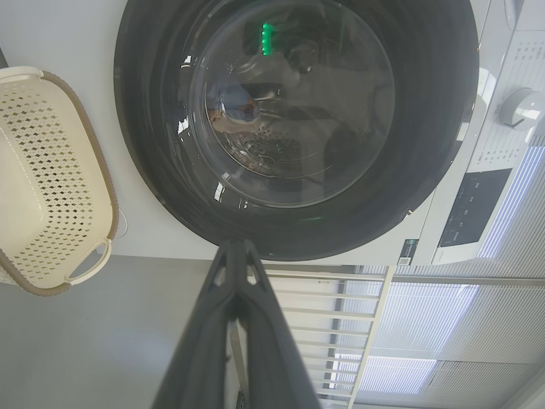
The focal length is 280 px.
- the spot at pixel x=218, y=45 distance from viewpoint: 14.6in
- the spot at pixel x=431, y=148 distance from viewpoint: 15.0in
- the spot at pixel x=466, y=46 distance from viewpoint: 12.4in
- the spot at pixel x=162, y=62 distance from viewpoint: 13.7in
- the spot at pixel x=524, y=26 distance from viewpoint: 13.4in
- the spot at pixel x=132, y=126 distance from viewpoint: 14.8in
